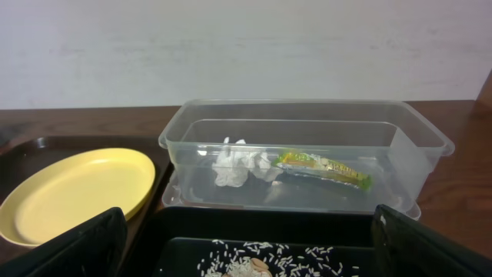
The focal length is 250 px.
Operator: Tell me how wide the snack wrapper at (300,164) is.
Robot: 25 mm
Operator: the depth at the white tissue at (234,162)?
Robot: 286 mm
